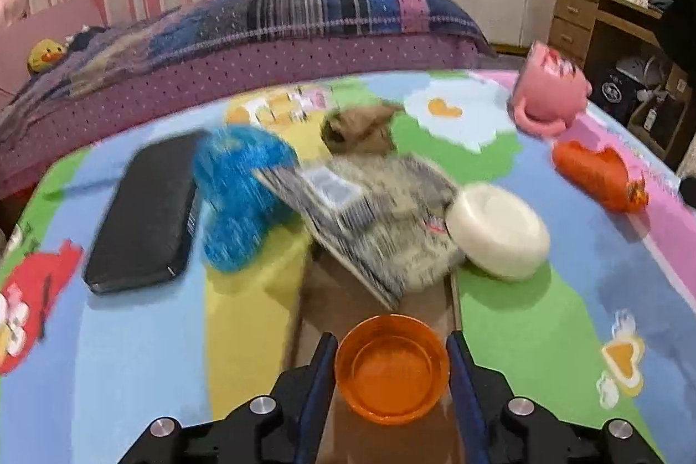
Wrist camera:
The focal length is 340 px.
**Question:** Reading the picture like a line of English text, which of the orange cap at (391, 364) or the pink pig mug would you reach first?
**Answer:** the orange cap

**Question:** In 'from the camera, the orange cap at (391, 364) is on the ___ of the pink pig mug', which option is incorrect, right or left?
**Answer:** right

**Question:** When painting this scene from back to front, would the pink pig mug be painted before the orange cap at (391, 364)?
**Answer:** yes

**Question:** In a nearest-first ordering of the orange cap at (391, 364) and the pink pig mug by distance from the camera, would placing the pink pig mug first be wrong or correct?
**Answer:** wrong

